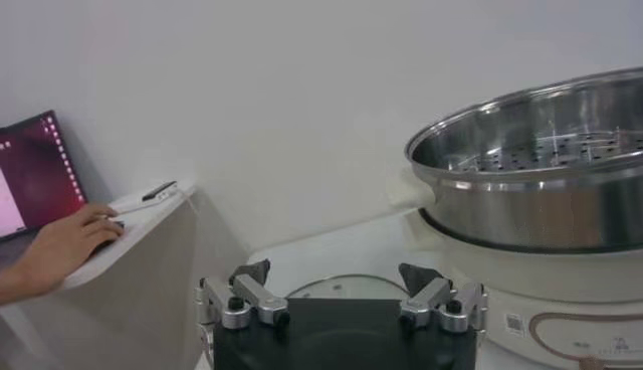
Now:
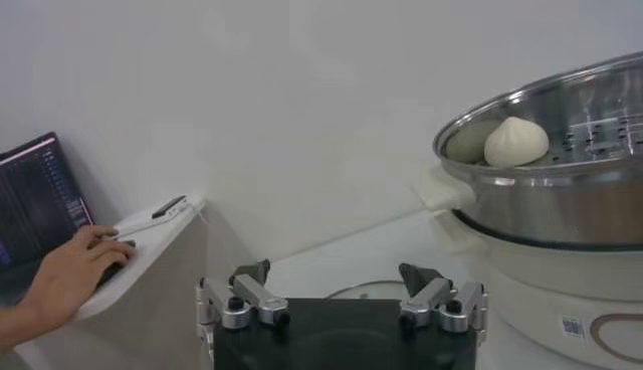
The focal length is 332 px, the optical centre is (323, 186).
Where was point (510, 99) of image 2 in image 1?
[483, 109]
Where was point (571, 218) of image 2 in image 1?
[511, 222]
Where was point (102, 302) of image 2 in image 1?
[87, 274]
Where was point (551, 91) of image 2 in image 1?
[520, 105]
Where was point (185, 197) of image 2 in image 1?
[175, 183]
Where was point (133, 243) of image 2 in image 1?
[122, 223]
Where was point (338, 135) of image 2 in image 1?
[326, 133]
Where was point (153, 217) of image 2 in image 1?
[143, 200]
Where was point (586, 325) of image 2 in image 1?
[526, 322]
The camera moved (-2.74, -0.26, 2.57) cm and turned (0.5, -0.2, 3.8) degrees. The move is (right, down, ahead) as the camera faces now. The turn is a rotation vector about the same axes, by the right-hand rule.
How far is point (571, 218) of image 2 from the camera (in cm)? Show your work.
Match in image 1: (511, 222)
Lens distortion: small
With the camera's turn undone = (511, 222) rotated by (-0.5, 0.2, -3.8) degrees = (515, 212)
Shift in x = 515 - 571 = -56 px
Pixels from centre = 515 - 323 = 192 px
Depth = (focal length * move right - pixels from centre * move ahead) / shift = (332 * (-2.74) - 192 * 2.57) / (-56) = (-909.68 - 493.44) / (-56) = -1403.12 / (-56) = 25.1 cm
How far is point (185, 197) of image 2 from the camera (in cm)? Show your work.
Match in image 1: (175, 183)
Lens distortion: small
With the camera's turn undone = (175, 183) rotated by (-0.5, 0.2, -3.8) degrees = (177, 196)
Shift in x = 177 - 185 = -8 px, too small to triangulate
Depth by eye ≈ 70.5 cm
